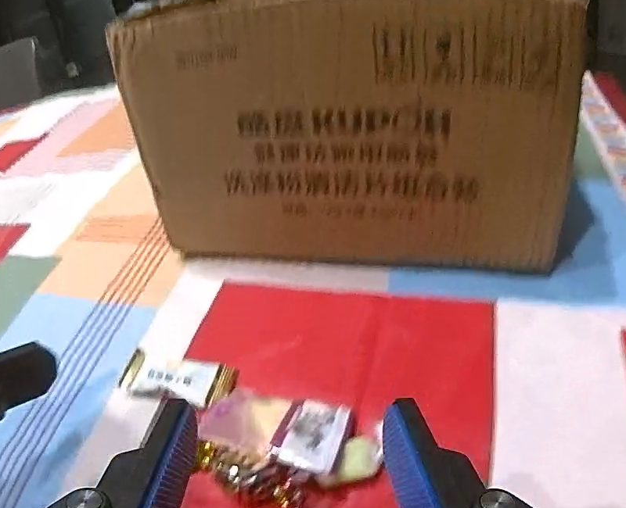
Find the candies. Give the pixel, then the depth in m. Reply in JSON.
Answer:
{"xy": [260, 488], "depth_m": 0.167}

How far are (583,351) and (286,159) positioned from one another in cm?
17.7

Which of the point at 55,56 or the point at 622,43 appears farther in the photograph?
the point at 622,43

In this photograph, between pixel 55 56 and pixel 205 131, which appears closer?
pixel 205 131

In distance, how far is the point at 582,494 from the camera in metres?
0.156

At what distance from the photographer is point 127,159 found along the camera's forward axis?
0.442m

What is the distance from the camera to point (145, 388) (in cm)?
21.8

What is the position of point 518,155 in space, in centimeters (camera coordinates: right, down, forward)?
(9.5, -4.6, 20.6)

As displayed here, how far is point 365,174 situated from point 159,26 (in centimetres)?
12.4

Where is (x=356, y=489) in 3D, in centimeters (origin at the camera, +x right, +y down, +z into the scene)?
(1.8, 9.3, 17.5)

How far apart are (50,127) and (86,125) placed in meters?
0.080

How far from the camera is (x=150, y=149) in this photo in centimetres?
25.1

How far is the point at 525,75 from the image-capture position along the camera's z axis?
18.1cm

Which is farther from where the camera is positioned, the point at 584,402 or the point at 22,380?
the point at 584,402

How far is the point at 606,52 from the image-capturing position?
2678mm

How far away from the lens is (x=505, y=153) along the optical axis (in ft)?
0.681

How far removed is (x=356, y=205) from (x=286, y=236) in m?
0.047

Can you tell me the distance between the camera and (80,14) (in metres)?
1.470
